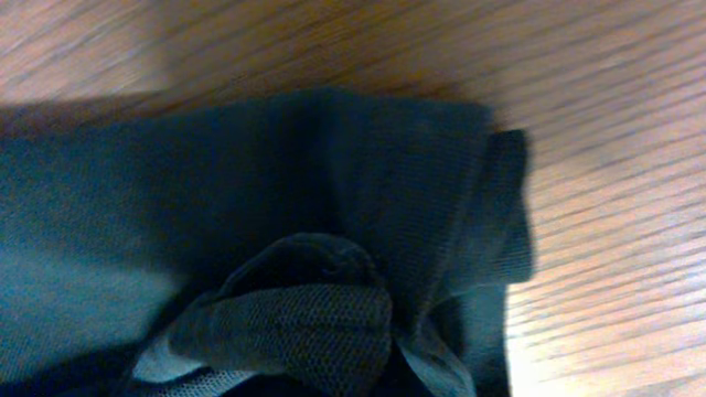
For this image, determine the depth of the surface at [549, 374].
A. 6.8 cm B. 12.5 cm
B. 12.5 cm
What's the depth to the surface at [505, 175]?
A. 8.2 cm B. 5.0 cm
A. 8.2 cm
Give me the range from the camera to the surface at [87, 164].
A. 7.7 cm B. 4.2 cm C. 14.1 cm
A. 7.7 cm
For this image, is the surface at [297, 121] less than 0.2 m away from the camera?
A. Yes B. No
A. Yes
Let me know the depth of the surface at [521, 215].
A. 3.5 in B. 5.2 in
A. 3.5 in
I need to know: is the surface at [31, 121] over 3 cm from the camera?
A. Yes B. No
A. Yes
